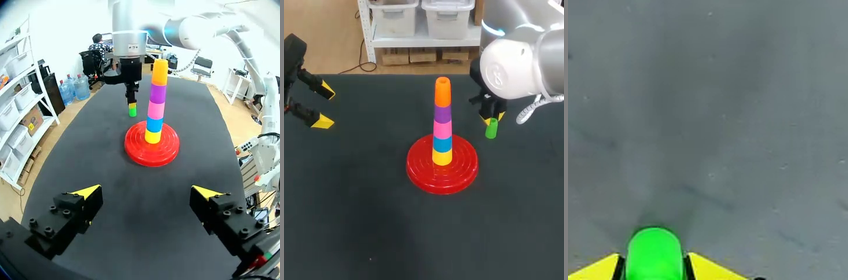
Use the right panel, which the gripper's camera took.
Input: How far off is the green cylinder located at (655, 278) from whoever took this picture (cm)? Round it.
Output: 9cm
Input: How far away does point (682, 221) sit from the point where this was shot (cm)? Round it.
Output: 15cm
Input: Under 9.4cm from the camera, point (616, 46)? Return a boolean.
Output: false
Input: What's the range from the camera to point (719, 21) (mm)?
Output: 154mm
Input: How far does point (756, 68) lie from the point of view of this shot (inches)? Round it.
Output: 6in
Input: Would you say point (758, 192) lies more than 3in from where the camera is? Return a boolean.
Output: true
